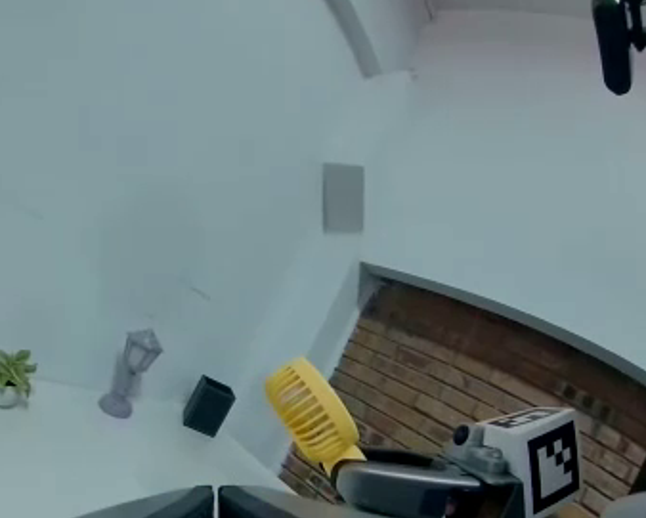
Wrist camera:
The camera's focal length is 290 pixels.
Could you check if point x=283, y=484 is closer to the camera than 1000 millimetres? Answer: yes
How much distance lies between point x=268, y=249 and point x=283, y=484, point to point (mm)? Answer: 617 millimetres
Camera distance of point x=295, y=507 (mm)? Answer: 66 millimetres
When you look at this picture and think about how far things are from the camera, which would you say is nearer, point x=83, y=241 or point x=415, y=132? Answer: point x=83, y=241
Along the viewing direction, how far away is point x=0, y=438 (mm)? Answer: 157 millimetres
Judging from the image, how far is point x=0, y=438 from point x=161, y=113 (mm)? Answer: 624 millimetres
